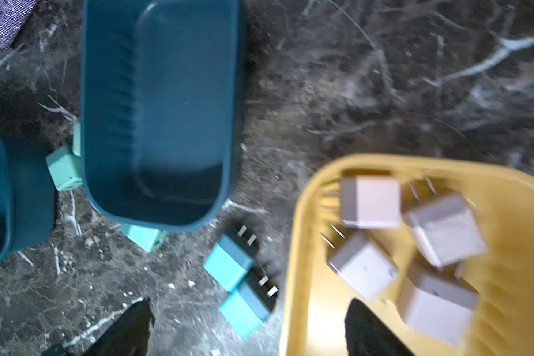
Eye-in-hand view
- How much left-right adjustment before the fingers are lined up with the beige plug at <438, 301>, in cm? Digits only. Count right as positive.
= 15.0
- Would you say the shiny yellow plastic tray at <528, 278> is left or right of the gripper?
= right
- If I'm looking through this camera, how far away is the beige plug at <438, 301>, in cm? Digits only.
= 19.1
- How far forward must the end effector still travel before its fingertips draw even with the shiny yellow plastic tray, in cm? Digits only.
= 6.3
